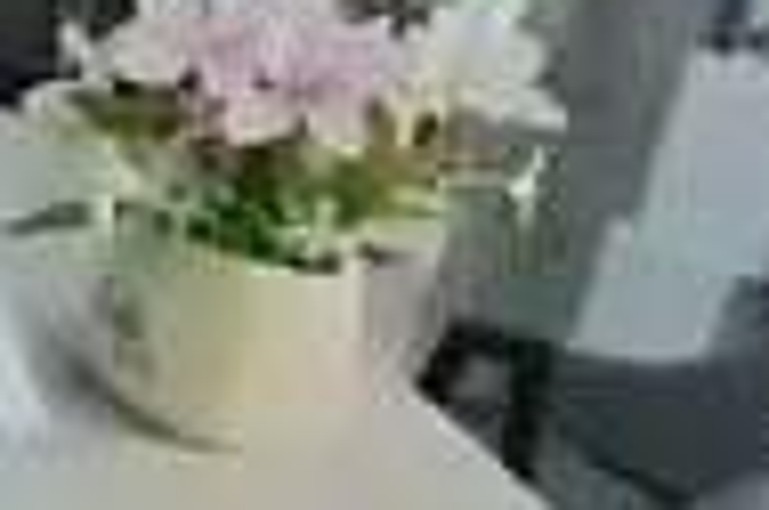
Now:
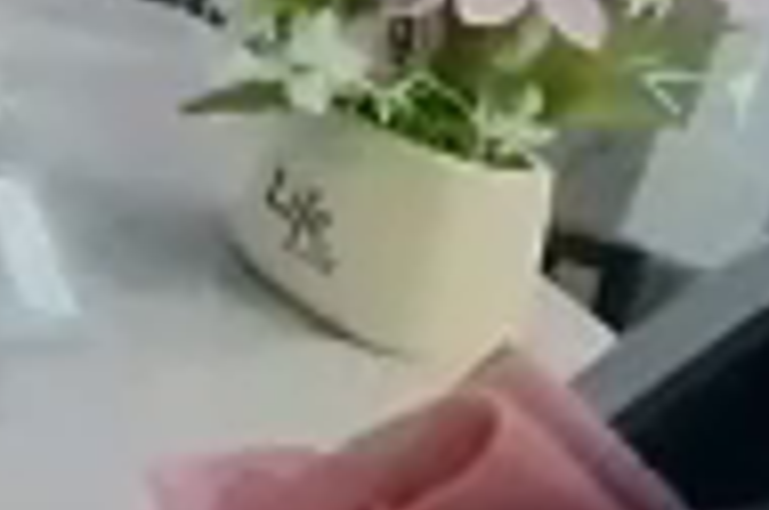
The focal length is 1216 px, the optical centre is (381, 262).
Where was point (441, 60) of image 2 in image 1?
[242, 176]
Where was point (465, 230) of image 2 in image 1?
[271, 330]
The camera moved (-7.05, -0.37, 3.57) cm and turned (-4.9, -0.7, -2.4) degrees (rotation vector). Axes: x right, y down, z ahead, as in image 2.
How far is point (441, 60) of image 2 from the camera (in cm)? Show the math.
In image 1: (242, 176)
Lens distortion: small
Without the rotation = (242, 176) rotated by (4.9, 0.7, 2.4) degrees = (262, 65)
Parallax in x = 262 - 441 = -179 px
Pixels from centre = 262 - 381 = -119 px
Depth = (focal length * move right - pixels from centre * move ahead) / parallax = (1216 * (-7.05) - (-119) * 3.57) / (-179) = (-8572.8 - (-424.83)) / (-179) = -8147.97 / (-179) = 45.5 cm
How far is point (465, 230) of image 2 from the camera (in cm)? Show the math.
In image 1: (271, 330)
Lens distortion: small
Without the rotation = (271, 330) rotated by (4.9, 0.7, 2.4) degrees = (285, 222)
Parallax in x = 285 - 465 = -180 px
Pixels from centre = 285 - 381 = -96 px
Depth = (focal length * move right - pixels from centre * move ahead) / parallax = (1216 * (-7.05) - (-96) * 3.57) / (-180) = (-8572.8 - (-342.72)) / (-180) = -8230.08 / (-180) = 45.7 cm
